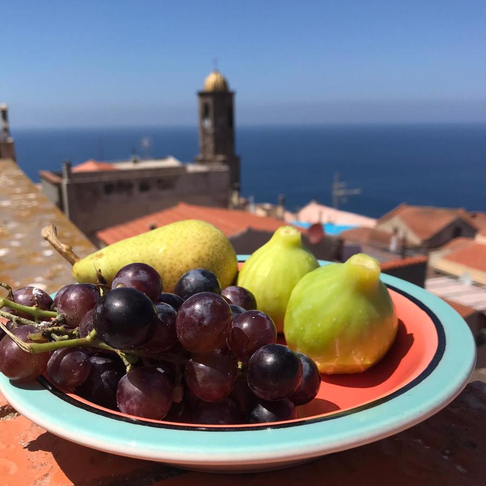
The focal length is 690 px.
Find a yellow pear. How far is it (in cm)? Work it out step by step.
Location: (166, 253)
Opposite edges: (74, 264), (233, 248)
Size in the image = √((233 - 74)² + (264 - 248)²) = 160 px
Actual size ≈ 7.8 cm
Depth = focal length × actual size / size in the image = 690 × 7.8 / 160 = 33.6 cm
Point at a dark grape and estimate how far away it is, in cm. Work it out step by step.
Location: (125, 318)
Opposite edges: (99, 302), (152, 335)
Size in the image = √((152 - 99)² + (335 - 302)²) = 62 px
Actual size ≈ 2.5 cm
Depth = focal length × actual size / size in the image = 690 × 2.5 / 62 = 27.8 cm
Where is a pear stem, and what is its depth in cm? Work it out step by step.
Location: (58, 244)
Opposite edges: (43, 227), (75, 262)
Size in the image = √((75 - 43)² + (262 - 227)²) = 47 px
Actual size ≈ 2.2 cm
Depth = focal length × actual size / size in the image = 690 × 2.2 / 47 = 32.3 cm
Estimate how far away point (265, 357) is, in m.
0.28
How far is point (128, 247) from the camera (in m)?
0.34
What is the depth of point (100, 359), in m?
0.29
